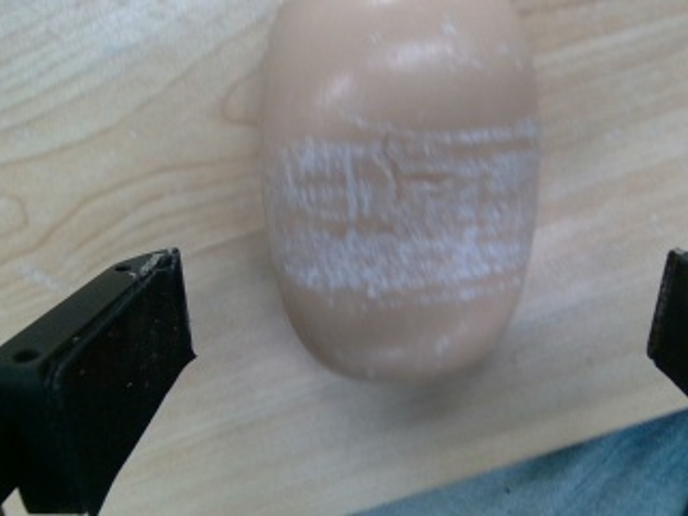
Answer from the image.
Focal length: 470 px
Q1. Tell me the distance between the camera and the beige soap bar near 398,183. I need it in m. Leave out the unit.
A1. 0.088

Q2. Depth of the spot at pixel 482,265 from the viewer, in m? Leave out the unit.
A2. 0.094

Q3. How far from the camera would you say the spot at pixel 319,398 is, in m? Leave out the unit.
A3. 0.137

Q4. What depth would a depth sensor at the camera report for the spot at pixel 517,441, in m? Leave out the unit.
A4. 0.144

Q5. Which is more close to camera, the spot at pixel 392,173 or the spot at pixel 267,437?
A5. spot at pixel 392,173

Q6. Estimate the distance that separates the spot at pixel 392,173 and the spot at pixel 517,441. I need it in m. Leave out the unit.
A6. 0.104

